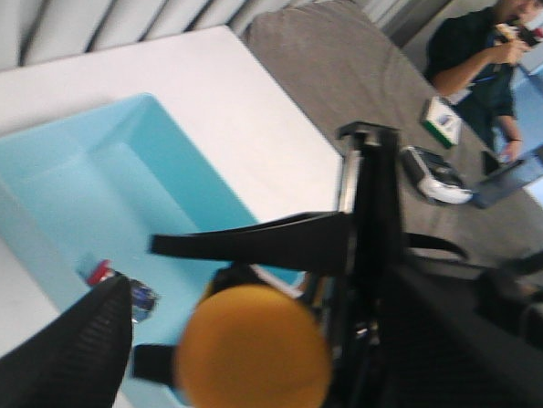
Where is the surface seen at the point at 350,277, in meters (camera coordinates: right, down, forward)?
(0.029, 0.027, 0.167)

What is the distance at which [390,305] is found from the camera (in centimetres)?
11.0

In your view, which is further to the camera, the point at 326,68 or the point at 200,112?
the point at 326,68

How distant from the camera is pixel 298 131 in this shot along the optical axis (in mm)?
936

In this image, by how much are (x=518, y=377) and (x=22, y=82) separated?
0.681 meters

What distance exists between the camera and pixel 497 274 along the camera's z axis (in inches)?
7.40

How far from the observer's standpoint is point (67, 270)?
0.429m

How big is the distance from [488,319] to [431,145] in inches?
48.57

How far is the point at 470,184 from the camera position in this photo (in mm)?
1341

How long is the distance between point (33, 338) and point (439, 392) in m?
0.075

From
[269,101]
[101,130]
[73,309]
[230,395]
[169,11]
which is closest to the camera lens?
[73,309]

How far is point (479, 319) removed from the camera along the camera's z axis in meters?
0.086

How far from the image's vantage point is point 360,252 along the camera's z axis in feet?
0.575

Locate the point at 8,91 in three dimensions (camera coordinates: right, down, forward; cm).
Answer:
(-34.6, -14.8, 58.6)

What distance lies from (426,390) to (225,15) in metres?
0.970

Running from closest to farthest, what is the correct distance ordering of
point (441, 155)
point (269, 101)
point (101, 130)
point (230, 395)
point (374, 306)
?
point (230, 395), point (374, 306), point (101, 130), point (269, 101), point (441, 155)

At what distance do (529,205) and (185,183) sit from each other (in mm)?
1335

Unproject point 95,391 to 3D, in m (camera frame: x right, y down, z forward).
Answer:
(-0.035, 0.037, 0.092)

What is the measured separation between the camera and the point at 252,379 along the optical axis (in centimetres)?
11.9

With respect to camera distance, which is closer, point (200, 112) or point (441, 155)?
point (200, 112)

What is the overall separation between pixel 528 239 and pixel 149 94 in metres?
1.265

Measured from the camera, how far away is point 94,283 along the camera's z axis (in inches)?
19.69

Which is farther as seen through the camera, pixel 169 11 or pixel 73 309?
pixel 169 11
